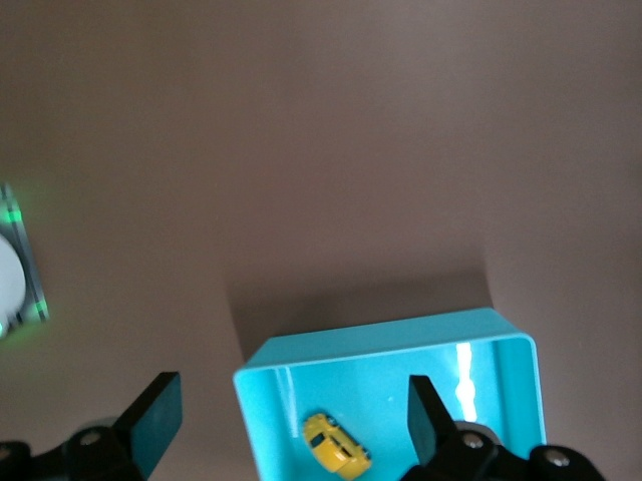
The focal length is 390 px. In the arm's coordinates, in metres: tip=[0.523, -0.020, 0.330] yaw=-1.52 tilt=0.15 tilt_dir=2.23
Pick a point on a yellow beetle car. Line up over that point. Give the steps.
Yellow beetle car: at (337, 451)
Where the gripper would land: (344, 236)
Offset right in the picture ≈ -0.007 m
Offset up in the picture ≈ -0.283 m
Picture right, in the arm's axes = (cos(yaw), sin(yaw)) = (cos(-1.52), sin(-1.52)) = (0.051, -0.999)
Picture up, in the arm's axes = (-sin(yaw), cos(yaw)) = (0.999, 0.051)
Move = offset right · picture right + offset up · picture up = -0.007 · (0.051, -0.999) + (-0.283) · (0.999, 0.051) = (-0.283, -0.007) m
Target = tip + move = (0.523, -0.020) + (-0.283, -0.007) = (0.240, -0.027) m
Length of the move = √((-0.283)² + (-0.007)²) = 0.283 m
Lined up already (within 0.02 m)? 0.283 ≥ 0.02, so no
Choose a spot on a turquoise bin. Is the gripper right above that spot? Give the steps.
Turquoise bin: at (346, 373)
Where the gripper would land: (344, 236)
Offset right in the picture ≈ 0.003 m
Offset up in the picture ≈ -0.186 m
Picture right, in the arm's axes = (cos(yaw), sin(yaw)) = (cos(-1.52), sin(-1.52)) = (0.051, -0.999)
Picture up, in the arm's axes = (-sin(yaw), cos(yaw)) = (0.999, 0.051)
Move = offset right · picture right + offset up · picture up = 0.003 · (0.051, -0.999) + (-0.186) · (0.999, 0.051) = (-0.186, -0.012) m
Target = tip + move = (0.523, -0.020) + (-0.186, -0.012) = (0.337, -0.032) m
Length of the move = √((-0.186)² + (-0.012)²) = 0.186 m
Lined up (within 0.02 m)? 0.186 ≥ 0.02, so no
